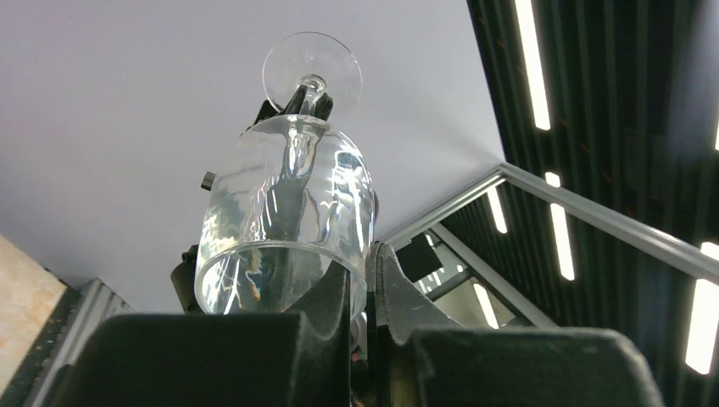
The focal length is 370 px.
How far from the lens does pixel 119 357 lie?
0.103ft

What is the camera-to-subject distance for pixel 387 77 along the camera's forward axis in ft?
2.460

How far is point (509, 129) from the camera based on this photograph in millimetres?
2842

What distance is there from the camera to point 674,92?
5.172ft

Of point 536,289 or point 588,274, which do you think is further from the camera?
point 536,289

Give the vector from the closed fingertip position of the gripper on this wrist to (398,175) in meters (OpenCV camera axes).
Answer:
(0.077, -0.084, 0.716)

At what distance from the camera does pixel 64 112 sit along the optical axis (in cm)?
60.4

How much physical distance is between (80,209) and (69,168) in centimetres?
7.9

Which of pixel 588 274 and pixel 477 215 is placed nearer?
pixel 588 274

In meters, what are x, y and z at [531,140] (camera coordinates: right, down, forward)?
(1.214, -0.463, 2.672)

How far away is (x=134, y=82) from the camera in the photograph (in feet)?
2.039

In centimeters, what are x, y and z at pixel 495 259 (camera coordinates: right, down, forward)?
(163.5, 69.7, 459.2)

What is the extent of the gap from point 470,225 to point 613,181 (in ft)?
8.625

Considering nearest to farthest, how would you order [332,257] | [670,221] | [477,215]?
[332,257] → [670,221] → [477,215]

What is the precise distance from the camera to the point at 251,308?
126 millimetres

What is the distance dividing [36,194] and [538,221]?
3378 millimetres

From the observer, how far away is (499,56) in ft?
8.176

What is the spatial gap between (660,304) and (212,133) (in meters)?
2.950

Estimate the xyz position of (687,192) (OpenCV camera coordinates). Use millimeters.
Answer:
(1569, -56, 1765)

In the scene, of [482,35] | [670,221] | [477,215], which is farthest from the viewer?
[477,215]

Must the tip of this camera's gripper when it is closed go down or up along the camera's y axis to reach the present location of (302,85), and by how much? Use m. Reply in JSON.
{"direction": "up", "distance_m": 0.095}

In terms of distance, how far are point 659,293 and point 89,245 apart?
3.025 m

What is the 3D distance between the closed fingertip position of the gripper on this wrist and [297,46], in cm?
16.3

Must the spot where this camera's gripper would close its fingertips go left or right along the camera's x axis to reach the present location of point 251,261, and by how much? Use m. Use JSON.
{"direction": "left", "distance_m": 0.040}

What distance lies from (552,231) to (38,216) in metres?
3.350

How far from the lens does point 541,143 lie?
2.586 m

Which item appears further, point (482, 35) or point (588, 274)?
point (588, 274)
